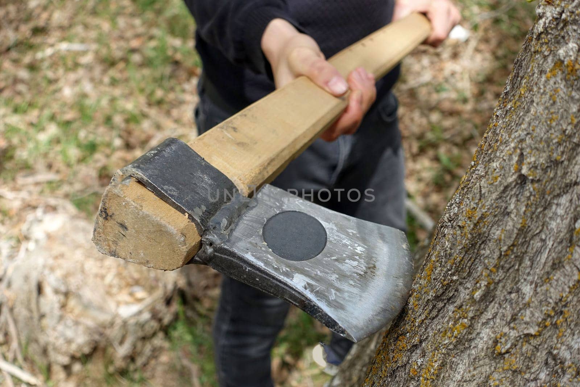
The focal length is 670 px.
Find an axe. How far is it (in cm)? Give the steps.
Location: (264, 215)
Edges: (97, 215), (401, 231)
Size in pixels = sqrt((401 - 97)**2 + (231 - 215)**2) = 304 px
Actual size ~ 19.0 cm
Distance from the camera = focal length * actual size / size in pixels = 670 * 19.0 / 304 = 41.9 cm
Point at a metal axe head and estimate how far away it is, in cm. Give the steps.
Location: (284, 243)
Edges: (131, 164), (402, 303)
Size in pixels = sqrt((402 - 131)**2 + (303 - 164)**2) = 305 px
Actual size ~ 18.8 cm
Distance from the camera = focal length * actual size / size in pixels = 670 * 18.8 / 305 = 41.3 cm
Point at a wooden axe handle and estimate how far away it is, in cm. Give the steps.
Location: (246, 152)
Edges: (104, 252), (425, 18)
Size in pixels = sqrt((425 - 104)**2 + (252 - 18)**2) = 397 px
Actual size ~ 27.5 cm
Distance from the camera = focal length * actual size / size in pixels = 670 * 27.5 / 397 = 46.4 cm
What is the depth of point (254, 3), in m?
0.551
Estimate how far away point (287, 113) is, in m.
0.497
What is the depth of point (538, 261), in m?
0.341
